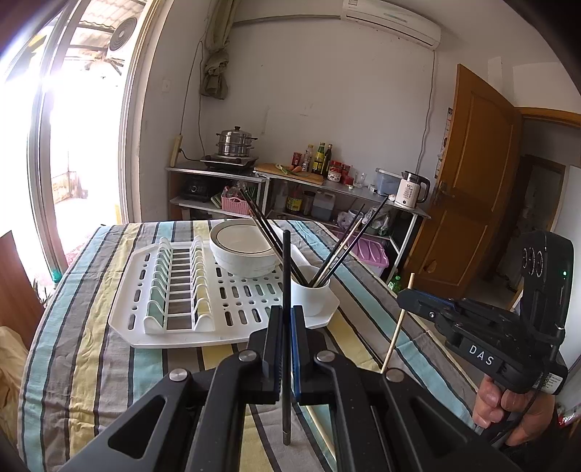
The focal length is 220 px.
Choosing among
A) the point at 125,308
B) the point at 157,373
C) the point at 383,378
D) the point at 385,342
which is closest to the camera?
the point at 383,378

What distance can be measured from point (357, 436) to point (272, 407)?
0.766 feet

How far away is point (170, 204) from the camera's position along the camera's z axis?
1.507 m

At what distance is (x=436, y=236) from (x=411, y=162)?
2.113 feet

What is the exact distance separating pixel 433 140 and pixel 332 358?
204.1 cm

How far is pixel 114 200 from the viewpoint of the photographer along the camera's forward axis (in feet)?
3.782

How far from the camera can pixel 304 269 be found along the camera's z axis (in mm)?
388

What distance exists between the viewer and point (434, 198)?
1.288 metres

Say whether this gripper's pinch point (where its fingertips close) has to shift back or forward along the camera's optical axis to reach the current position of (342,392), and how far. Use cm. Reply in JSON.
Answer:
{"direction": "back", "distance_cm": 7.0}

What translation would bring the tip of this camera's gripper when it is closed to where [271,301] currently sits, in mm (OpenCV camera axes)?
(-28, 49, 258)

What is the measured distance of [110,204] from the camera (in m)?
1.269

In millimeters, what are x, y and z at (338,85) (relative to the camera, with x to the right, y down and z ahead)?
(396, -1311, 1342)

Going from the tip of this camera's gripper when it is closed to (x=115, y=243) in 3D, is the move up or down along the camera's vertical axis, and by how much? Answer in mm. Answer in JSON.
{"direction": "up", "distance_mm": 61}

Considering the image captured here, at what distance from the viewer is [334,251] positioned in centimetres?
38.2

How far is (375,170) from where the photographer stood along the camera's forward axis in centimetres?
160.7

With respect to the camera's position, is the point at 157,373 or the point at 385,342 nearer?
the point at 157,373

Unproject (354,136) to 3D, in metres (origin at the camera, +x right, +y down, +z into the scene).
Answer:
(0.523, -0.923, 1.518)

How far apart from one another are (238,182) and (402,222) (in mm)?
1273

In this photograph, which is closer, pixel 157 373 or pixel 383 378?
pixel 383 378

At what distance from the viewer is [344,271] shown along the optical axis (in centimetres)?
53.4

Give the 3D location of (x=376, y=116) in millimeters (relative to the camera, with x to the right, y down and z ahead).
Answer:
(691, -1080, 1407)

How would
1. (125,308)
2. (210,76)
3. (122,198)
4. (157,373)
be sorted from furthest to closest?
(210,76), (122,198), (125,308), (157,373)

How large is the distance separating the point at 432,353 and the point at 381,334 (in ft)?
0.391

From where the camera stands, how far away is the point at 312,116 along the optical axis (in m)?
1.498

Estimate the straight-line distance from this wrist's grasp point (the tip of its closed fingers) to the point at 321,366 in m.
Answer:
0.058

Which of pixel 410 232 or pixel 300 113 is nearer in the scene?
pixel 410 232

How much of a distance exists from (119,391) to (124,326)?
0.105m
